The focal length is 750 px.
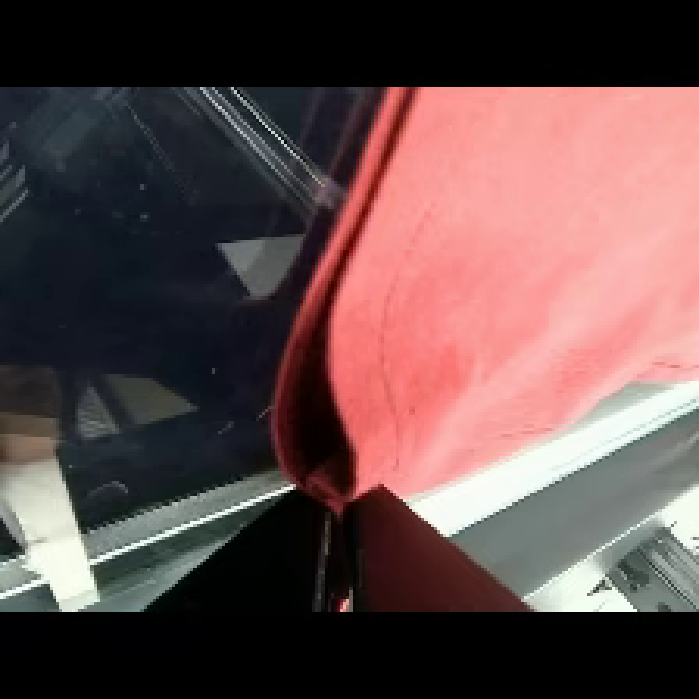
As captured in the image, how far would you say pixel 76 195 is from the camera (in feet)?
0.33
